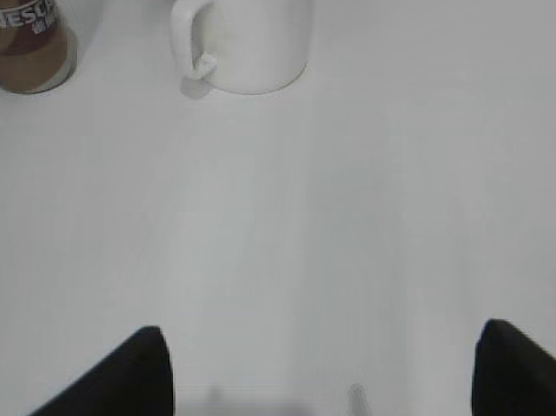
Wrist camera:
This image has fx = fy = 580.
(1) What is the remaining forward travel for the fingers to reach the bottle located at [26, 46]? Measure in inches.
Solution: Looks like 11.1 inches.
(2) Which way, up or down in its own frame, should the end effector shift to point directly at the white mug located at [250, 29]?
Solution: To aim directly at the white mug located at [250, 29], the end effector must shift, in its own frame, up.
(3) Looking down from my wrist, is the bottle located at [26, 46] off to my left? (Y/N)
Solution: Y.
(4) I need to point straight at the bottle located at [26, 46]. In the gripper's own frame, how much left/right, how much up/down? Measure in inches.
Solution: The in-plane displacement from the gripper axis to the bottle located at [26, 46] amounts to 7.0 inches to the left and 1.4 inches up.
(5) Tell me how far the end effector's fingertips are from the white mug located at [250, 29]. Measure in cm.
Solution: About 29.7 centimeters from the white mug located at [250, 29].
